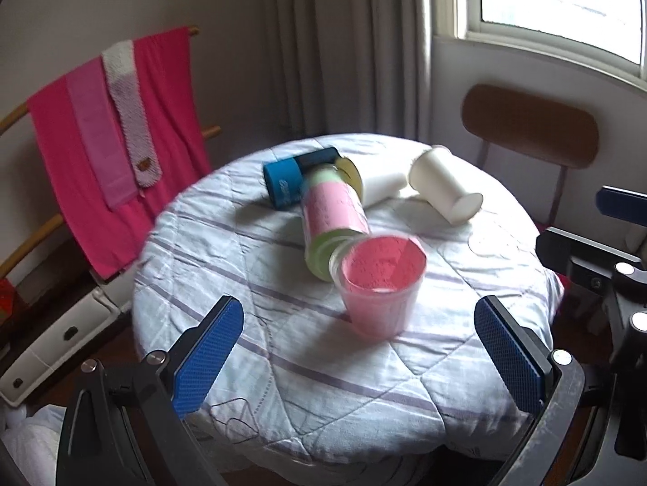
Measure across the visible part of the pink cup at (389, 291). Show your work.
Real span: about 8.1 cm
Endpoints: (365, 236), (405, 327)
Span in pixels = sqrt((405 - 365)^2 + (327 - 236)^2) = 99 px
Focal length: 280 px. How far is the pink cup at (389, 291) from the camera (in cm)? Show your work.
Depth = focal length * real span / span in pixels = 280 * 8.1 / 99 = 22.9 cm
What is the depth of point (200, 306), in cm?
24.5
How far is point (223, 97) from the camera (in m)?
1.242
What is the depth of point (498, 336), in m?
0.085
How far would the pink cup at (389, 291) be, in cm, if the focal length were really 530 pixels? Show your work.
Depth = focal length * real span / span in pixels = 530 * 8.1 / 99 = 43.4 cm
